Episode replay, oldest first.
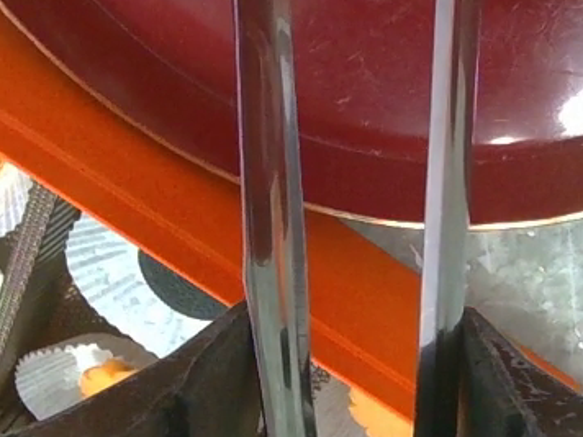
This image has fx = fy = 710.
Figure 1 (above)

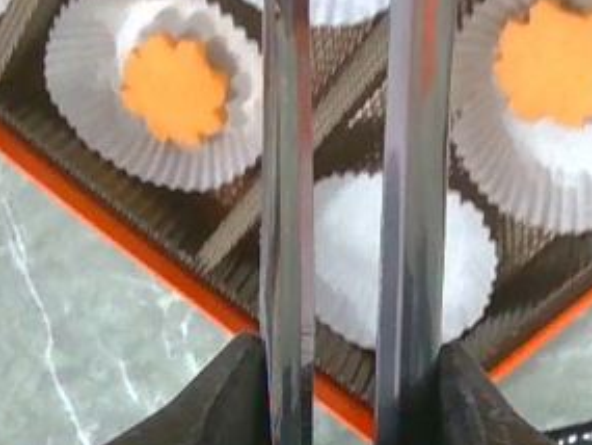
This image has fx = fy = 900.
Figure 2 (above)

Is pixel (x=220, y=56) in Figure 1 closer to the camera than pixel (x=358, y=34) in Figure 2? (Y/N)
Y

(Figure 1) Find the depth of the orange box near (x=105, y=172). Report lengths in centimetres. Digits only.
22.8

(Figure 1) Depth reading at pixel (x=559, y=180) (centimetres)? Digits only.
20.2

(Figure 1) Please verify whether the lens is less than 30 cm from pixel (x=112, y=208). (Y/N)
Y

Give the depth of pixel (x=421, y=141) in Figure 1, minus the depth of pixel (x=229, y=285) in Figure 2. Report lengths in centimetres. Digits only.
-12.9

